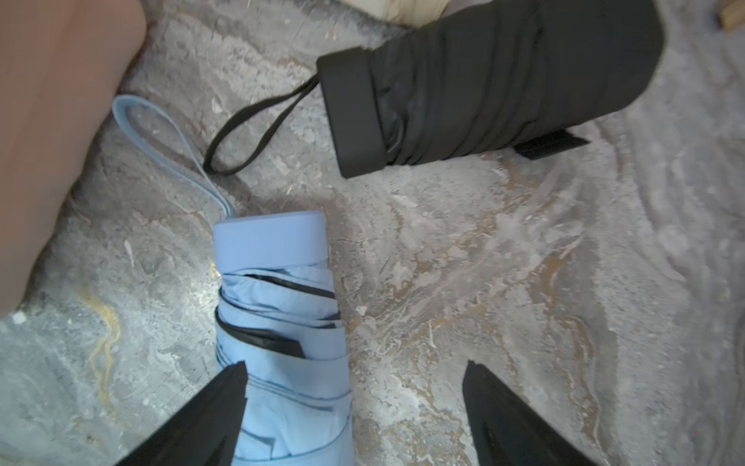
<question>Suppose a straight sweep across the picture passes the black umbrella at (x=504, y=80) and then the blue umbrella at (x=281, y=323). Does it end on the right or left side?</question>
<answer>left</answer>
<question>Which side, right or left, should the arm veer to deliberately nudge the black umbrella at (x=504, y=80)?</question>
<answer>right</answer>
